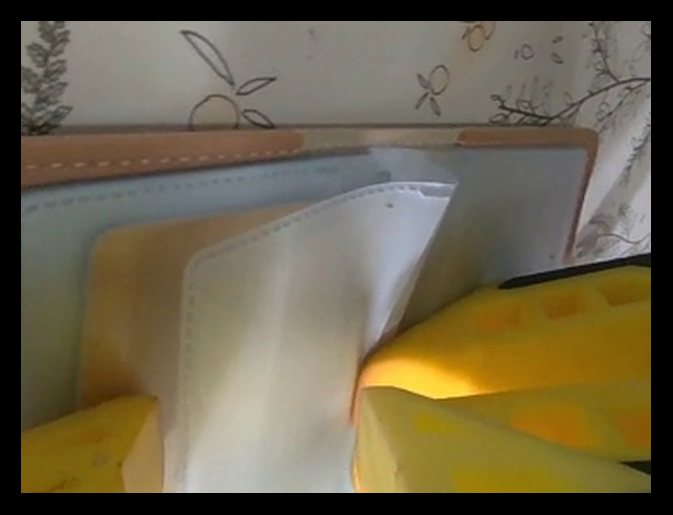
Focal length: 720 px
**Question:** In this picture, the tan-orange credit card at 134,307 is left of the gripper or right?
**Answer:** left

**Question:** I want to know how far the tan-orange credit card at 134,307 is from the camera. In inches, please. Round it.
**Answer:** 4

